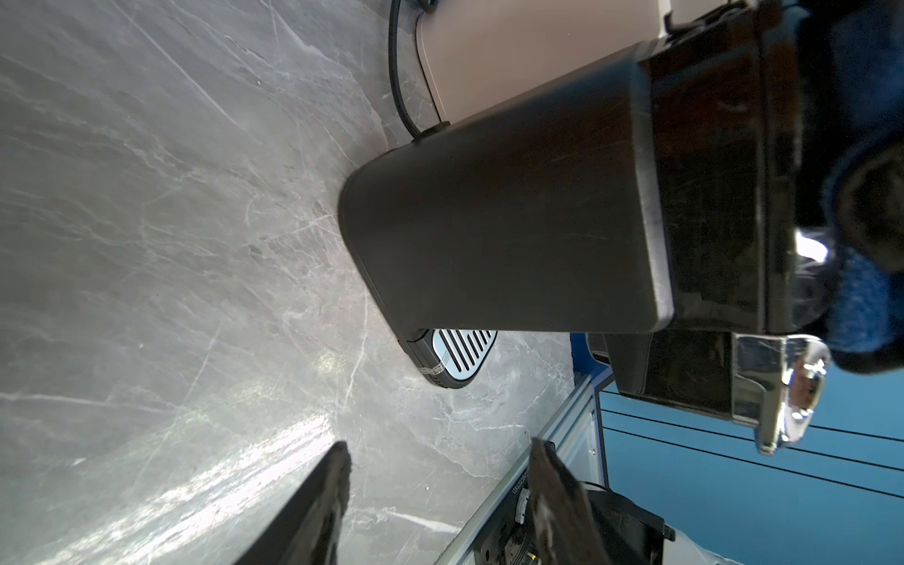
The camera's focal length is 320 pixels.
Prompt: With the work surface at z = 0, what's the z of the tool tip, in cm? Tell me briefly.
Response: The tips are 14.2 centimetres up.

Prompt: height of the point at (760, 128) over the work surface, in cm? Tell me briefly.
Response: It's 21.8 centimetres up.

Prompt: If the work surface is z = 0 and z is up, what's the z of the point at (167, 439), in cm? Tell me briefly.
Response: Its height is 0.0 centimetres.

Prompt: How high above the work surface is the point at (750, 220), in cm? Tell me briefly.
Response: It's 21.5 centimetres up.

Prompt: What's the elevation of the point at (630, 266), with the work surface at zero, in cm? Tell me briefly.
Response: It's 17.8 centimetres up.

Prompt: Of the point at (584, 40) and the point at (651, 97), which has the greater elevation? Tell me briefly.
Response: It's the point at (651, 97).

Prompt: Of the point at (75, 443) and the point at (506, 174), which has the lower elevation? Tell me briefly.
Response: It's the point at (75, 443).

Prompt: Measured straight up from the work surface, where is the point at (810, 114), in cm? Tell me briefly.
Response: It's 22.8 centimetres up.

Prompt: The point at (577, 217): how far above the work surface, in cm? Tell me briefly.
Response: Its height is 16.1 centimetres.

